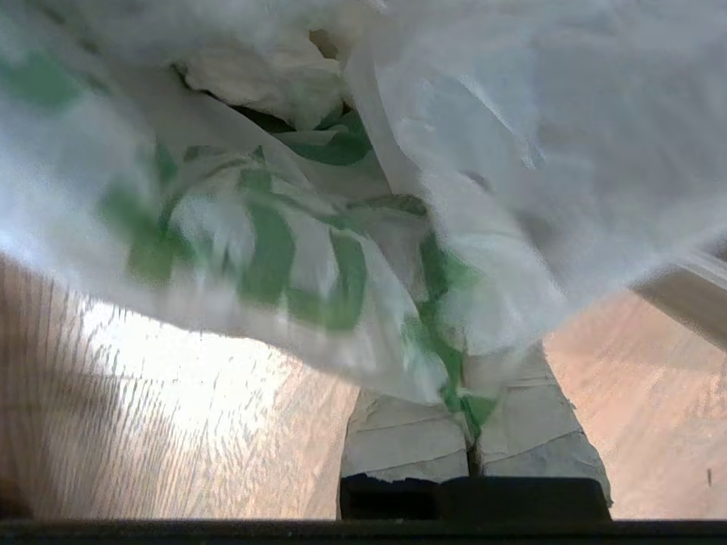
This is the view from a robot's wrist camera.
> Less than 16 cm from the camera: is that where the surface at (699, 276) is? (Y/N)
N
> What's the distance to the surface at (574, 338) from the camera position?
~55.5 cm
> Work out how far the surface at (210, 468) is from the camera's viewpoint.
~49.3 cm
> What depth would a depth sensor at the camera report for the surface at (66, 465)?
~44.8 cm
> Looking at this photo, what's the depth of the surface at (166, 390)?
~44.0 cm
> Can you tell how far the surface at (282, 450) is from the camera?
~51.1 cm
